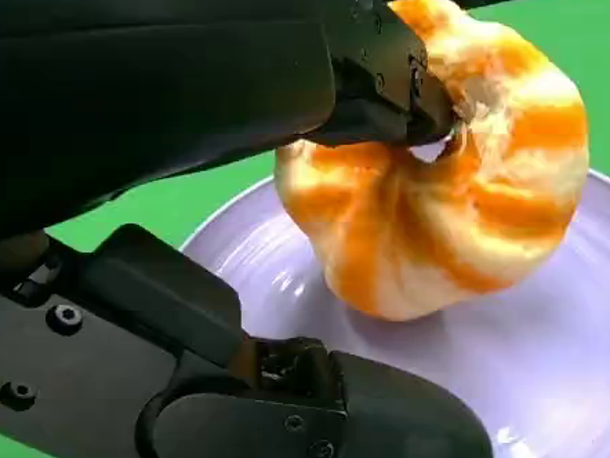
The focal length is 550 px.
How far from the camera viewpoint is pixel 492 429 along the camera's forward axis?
6.49 inches

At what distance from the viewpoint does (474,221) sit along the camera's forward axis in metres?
0.144

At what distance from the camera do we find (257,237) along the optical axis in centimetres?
25.5

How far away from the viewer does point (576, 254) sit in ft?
0.695

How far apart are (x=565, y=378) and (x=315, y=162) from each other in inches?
4.29

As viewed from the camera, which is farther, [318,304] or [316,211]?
[318,304]

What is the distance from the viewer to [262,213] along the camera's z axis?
26.3 centimetres

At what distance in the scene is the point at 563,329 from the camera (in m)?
0.187

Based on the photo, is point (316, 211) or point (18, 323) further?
point (316, 211)

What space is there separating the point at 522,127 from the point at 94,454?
0.399ft

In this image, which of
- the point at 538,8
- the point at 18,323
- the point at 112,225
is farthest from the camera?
the point at 538,8

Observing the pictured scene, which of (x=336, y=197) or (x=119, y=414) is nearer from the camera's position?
(x=119, y=414)

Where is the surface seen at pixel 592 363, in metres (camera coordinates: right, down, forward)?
(0.097, 0.045, 0.173)

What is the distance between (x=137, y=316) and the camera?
0.089m

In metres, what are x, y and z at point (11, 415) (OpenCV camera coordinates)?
(-0.044, 0.028, 0.083)

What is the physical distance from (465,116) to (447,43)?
0.067 ft

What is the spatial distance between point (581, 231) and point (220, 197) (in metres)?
0.190

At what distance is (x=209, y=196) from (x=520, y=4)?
332 millimetres

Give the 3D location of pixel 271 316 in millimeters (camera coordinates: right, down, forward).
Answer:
(-14, 36, 224)

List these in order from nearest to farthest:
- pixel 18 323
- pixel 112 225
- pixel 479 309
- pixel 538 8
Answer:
pixel 18 323 < pixel 479 309 < pixel 112 225 < pixel 538 8

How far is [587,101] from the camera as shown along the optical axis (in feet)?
1.046

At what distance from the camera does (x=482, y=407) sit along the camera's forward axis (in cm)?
17.2
